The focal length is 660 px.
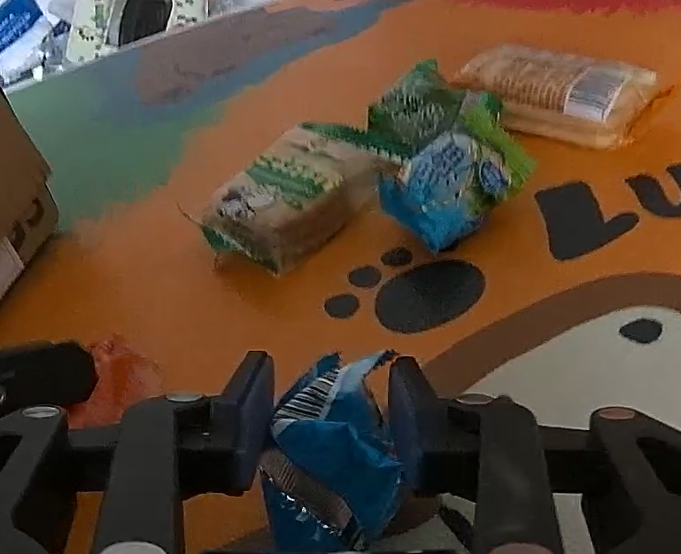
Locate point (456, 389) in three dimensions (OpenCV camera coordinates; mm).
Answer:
(32, 32, 182)

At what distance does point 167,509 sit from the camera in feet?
0.226

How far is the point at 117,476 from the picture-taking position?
74 millimetres

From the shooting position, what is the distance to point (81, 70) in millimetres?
566

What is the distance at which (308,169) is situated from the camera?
0.835ft

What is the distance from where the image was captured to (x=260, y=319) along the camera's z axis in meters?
0.229

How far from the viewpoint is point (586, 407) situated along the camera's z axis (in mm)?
164

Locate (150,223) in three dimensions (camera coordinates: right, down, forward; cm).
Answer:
(-9.0, -2.4, 30.3)

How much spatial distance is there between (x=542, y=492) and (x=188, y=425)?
0.055m

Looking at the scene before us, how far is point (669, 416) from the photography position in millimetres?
153

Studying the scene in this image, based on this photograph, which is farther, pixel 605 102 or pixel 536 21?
pixel 536 21

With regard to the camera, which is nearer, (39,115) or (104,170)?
(104,170)

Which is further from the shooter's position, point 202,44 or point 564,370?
point 202,44

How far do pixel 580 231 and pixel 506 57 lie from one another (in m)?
0.100

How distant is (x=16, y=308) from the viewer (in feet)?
0.920

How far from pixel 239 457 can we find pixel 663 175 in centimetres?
19.4

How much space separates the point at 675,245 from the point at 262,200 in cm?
14.8

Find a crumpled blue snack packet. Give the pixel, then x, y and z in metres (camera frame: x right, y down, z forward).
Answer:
(328, 451), at (-0.002, 0.032, 0.118)
